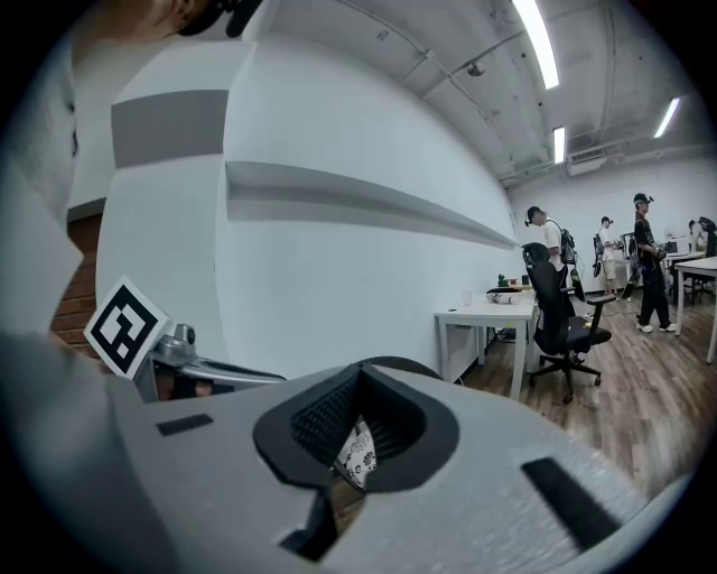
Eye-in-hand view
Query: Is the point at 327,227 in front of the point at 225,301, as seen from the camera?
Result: No
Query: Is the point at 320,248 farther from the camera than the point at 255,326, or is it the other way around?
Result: The point at 320,248
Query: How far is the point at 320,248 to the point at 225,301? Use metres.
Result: 0.442 m
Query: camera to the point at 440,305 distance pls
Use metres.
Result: 1.205 m
